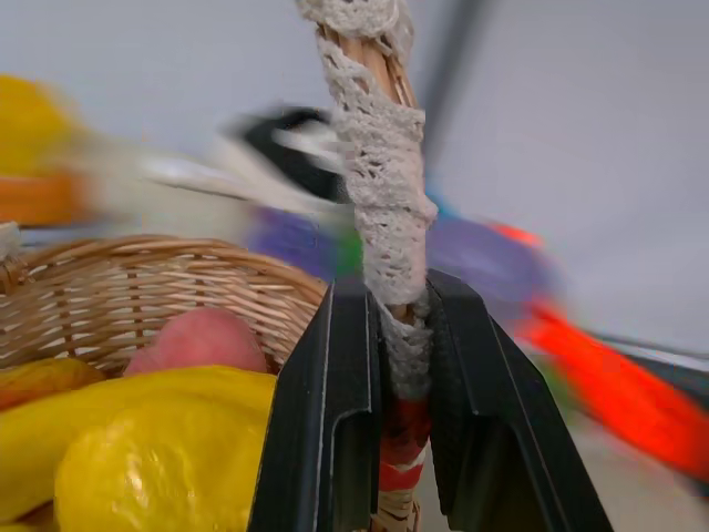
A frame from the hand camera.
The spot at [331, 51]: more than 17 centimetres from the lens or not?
No
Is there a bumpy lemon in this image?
Yes
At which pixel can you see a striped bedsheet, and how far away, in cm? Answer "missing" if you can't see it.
missing
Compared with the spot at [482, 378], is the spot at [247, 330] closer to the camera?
No
